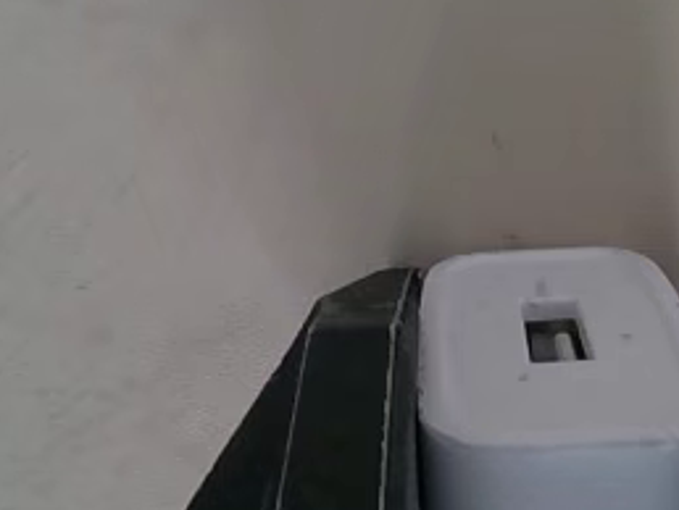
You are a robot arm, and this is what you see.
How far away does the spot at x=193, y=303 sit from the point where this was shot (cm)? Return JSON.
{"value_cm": 10.4}
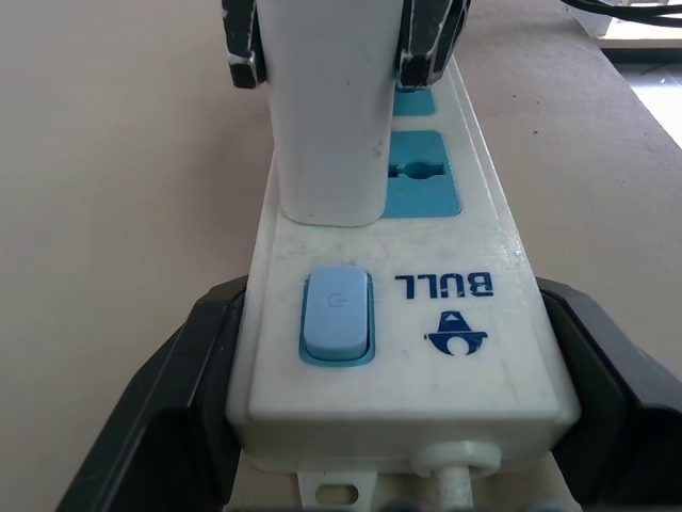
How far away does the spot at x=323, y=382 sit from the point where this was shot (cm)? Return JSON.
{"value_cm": 6.9}
